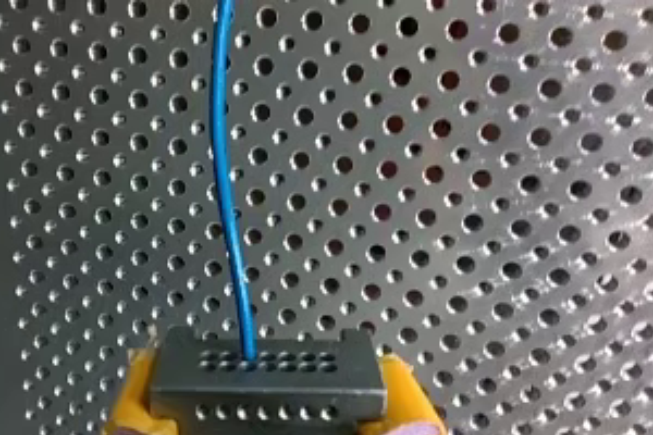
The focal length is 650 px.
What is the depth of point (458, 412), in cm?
32.8
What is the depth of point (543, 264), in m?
0.293
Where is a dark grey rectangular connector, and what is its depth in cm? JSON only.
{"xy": [292, 396], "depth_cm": 11.2}
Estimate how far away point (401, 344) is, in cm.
32.2
